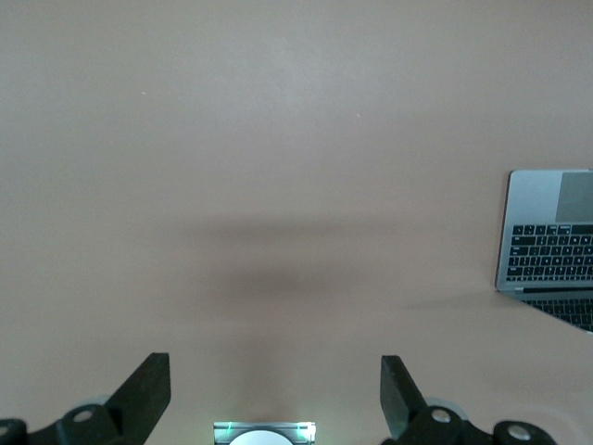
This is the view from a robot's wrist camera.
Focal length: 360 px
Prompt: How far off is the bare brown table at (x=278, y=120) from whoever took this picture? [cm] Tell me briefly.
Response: The bare brown table at (x=278, y=120) sits about 55.5 cm away.

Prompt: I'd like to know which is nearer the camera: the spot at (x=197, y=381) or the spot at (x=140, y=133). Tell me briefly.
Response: That would be the spot at (x=140, y=133).

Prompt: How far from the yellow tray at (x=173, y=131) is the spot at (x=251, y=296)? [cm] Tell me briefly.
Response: I can't find the yellow tray in this picture.

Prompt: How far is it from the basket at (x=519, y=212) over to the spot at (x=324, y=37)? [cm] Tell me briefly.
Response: I can't see the basket here.

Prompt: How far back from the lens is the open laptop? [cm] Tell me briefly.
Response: The camera is 60.2 cm from the open laptop.

